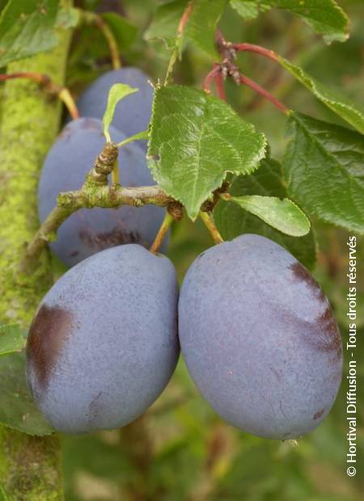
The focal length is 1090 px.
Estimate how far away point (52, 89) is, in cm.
38.5
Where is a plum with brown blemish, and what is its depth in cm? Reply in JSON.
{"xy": [260, 338], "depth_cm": 26.8}
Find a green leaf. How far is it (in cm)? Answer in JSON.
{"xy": [198, 144], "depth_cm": 27.7}
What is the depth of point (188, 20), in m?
0.340
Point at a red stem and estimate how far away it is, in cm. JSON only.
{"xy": [264, 93], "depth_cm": 32.4}
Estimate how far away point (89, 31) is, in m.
0.423
